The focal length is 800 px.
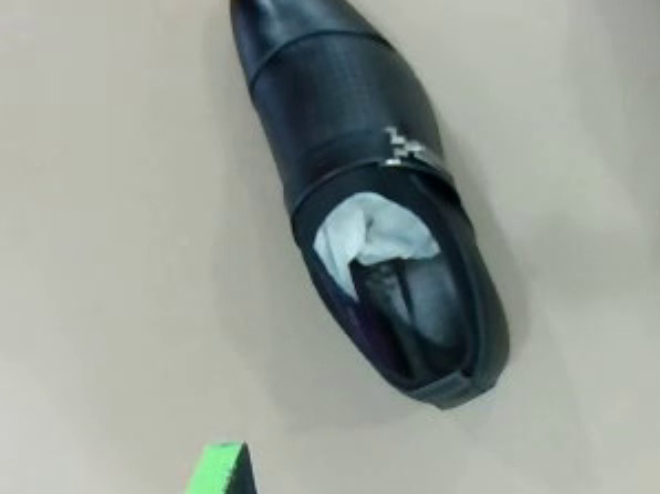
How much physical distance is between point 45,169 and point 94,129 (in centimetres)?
4.8

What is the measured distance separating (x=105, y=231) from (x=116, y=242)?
11 millimetres

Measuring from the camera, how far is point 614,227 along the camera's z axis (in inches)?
17.01

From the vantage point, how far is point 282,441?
0.49 metres

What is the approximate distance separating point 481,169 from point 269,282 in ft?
0.47

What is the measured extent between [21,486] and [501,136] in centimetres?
42.1

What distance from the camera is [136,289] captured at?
20.33 inches

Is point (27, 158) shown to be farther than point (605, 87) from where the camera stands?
Yes

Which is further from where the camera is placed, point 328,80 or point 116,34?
point 116,34

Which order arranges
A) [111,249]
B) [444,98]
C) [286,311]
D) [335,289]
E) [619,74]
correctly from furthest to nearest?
[111,249] > [286,311] > [444,98] > [619,74] > [335,289]

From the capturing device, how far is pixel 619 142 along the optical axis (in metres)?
0.43

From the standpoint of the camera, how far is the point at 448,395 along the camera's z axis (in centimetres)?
38.8

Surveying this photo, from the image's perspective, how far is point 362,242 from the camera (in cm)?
39.1

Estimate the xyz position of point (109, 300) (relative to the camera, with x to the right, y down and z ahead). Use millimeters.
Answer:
(-147, 35, 522)

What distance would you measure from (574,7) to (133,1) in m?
0.28

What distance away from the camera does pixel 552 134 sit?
17.29 inches

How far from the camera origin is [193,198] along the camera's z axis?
502 mm

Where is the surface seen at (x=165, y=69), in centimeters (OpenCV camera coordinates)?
(-10.8, -11.2, 50.4)

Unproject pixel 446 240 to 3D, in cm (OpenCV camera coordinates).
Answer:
(5.5, -0.3, 38.1)

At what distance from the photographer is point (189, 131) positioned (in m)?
0.50

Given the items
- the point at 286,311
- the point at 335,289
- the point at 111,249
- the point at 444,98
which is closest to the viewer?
the point at 335,289

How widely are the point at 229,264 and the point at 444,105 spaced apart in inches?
6.40

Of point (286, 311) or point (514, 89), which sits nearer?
point (514, 89)
